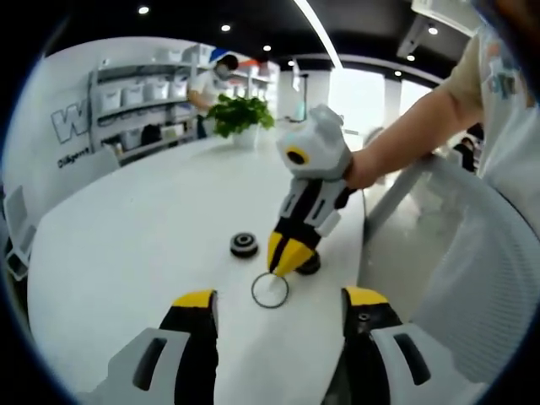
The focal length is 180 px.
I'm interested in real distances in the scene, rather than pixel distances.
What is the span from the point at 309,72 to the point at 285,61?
79.0 cm

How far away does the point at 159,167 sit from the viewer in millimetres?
671

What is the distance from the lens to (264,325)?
0.549 ft

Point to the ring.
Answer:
(270,291)

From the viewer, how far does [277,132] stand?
4.745ft

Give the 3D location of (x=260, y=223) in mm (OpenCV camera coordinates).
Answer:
(-30, 28, 333)

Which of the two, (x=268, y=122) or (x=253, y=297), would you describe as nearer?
(x=253, y=297)

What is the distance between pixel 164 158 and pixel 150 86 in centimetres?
149.9

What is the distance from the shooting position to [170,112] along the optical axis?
217.5cm

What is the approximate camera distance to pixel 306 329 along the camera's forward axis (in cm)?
16.3

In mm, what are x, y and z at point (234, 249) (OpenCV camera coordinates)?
(-60, 59, 248)

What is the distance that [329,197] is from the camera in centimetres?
19.6

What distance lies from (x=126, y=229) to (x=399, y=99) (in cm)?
588.4

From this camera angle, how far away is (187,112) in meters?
2.362

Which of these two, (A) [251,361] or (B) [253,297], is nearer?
(A) [251,361]

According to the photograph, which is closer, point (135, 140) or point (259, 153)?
point (259, 153)

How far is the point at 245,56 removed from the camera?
9.729 ft

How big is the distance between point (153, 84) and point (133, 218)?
2057 mm
